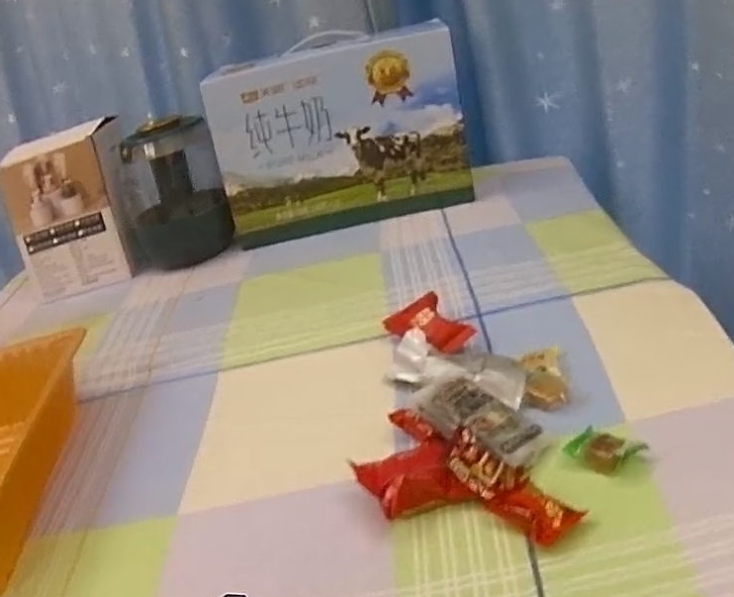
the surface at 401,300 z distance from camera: 65 centimeters
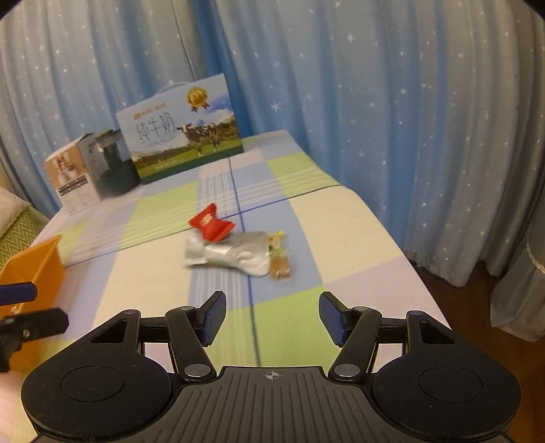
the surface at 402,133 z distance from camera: 72 centimeters
